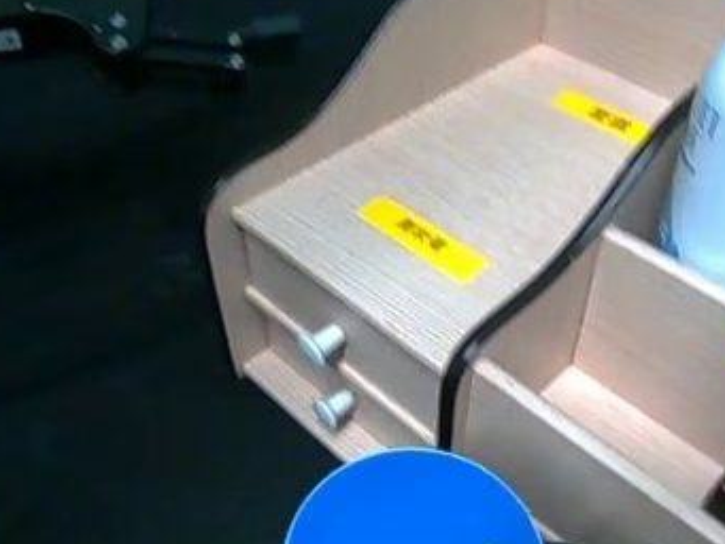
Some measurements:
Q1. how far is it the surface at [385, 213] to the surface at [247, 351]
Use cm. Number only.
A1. 9.0

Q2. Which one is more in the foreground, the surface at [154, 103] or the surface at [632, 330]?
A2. surface at [632, 330]

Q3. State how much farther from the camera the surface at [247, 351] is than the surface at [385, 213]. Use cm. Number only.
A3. 4.9

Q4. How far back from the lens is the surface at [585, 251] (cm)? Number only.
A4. 24.5

